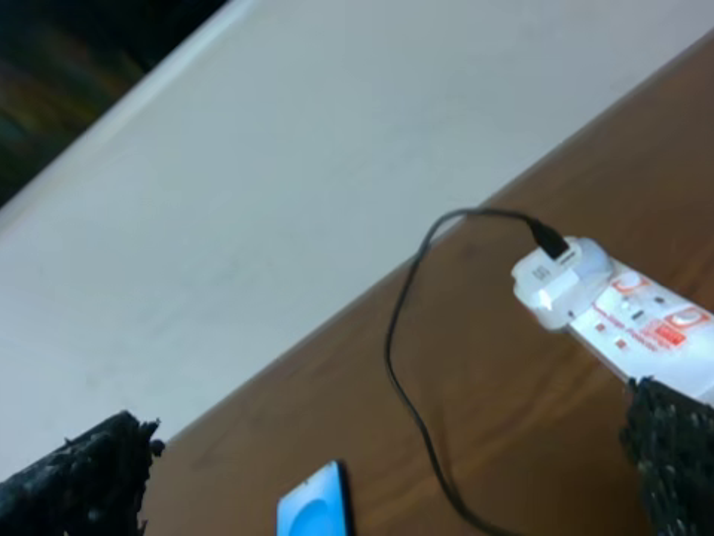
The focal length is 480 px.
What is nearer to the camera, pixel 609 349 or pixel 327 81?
pixel 609 349

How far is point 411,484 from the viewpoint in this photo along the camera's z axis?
1.187ft

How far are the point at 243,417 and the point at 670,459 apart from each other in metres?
0.588

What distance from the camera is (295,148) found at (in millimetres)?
581

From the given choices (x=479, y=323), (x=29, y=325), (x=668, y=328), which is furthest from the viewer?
(x=29, y=325)

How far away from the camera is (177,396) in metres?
0.689

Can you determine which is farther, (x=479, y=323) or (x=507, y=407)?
(x=479, y=323)

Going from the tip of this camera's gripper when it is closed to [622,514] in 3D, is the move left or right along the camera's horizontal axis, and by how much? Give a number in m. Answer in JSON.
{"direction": "right", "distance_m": 0.141}

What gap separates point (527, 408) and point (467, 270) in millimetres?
208

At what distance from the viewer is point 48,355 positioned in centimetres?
64.7

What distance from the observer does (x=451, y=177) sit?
24.07 inches

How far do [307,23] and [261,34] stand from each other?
0.053 meters

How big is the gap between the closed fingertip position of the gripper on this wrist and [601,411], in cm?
26.8

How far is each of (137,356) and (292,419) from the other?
263mm

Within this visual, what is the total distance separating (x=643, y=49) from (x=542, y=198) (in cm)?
23.8

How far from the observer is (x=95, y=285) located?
2.028ft

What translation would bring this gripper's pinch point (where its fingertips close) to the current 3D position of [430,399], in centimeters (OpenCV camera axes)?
(6.2, 7.9, 32.1)

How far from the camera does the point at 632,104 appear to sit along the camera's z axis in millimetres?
567

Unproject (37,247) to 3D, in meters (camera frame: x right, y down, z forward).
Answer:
(-0.391, -0.025, 0.596)

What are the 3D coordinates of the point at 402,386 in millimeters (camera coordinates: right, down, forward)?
(43, 111, 454)

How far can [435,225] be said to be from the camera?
0.633 meters

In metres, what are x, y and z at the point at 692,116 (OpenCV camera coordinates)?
(0.339, -0.153, 0.475)

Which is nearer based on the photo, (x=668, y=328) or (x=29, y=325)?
(x=668, y=328)

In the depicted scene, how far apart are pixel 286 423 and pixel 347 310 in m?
0.172

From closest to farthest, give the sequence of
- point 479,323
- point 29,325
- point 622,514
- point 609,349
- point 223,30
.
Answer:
1. point 622,514
2. point 609,349
3. point 479,323
4. point 223,30
5. point 29,325

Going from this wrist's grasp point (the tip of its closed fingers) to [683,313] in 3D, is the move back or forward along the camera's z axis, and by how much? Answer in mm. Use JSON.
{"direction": "forward", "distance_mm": 196}

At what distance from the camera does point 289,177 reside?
23.33 inches
